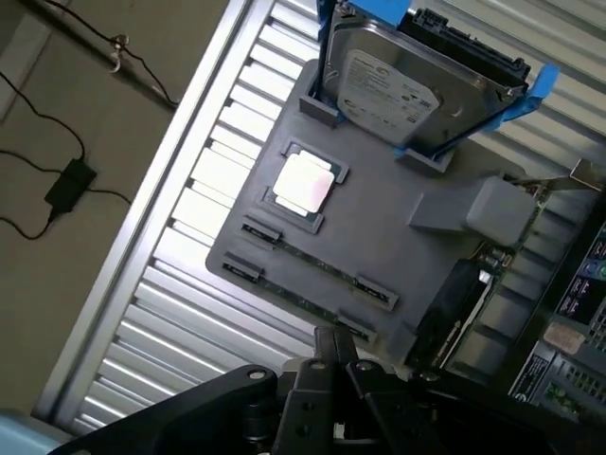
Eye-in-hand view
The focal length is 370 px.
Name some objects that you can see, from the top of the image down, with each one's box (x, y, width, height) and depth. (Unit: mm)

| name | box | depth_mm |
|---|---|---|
| silver hard drive | [323, 11, 204, 144] | 219 |
| gray plastic block | [206, 64, 318, 297] | 326 |
| gray plastic block | [299, 95, 40, 33] | 293 |
| gray plastic block | [398, 149, 57, 28] | 292 |
| black power adapter | [45, 159, 52, 59] | 1170 |
| gray plastic block | [410, 175, 125, 71] | 187 |
| gray plastic block | [533, 212, 41, 32] | 331 |
| gray plastic block | [524, 232, 41, 32] | 332 |
| gray plastic block | [511, 252, 42, 33] | 333 |
| gray plastic block | [501, 271, 43, 30] | 334 |
| gray plastic block | [479, 294, 52, 45] | 336 |
| gray plastic block | [455, 332, 53, 44] | 338 |

